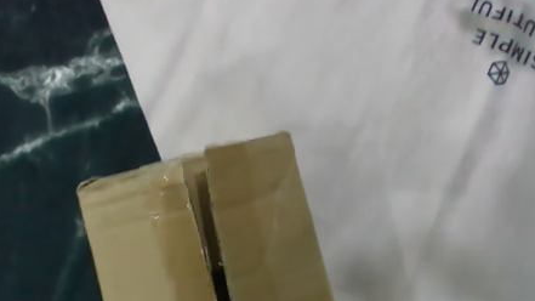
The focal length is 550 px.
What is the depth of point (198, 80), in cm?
41.1
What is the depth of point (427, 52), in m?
0.405
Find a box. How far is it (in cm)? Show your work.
Pixel: (249, 289)
Edges: (103, 297), (318, 246)
Span in the image = sqrt((318 - 103)^2 + (297 - 246)^2) = 221 px
True span: about 10.6 cm
Depth = focal length * true span / span in the image = 550 * 10.6 / 221 = 26.4 cm
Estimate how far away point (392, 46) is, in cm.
40.6
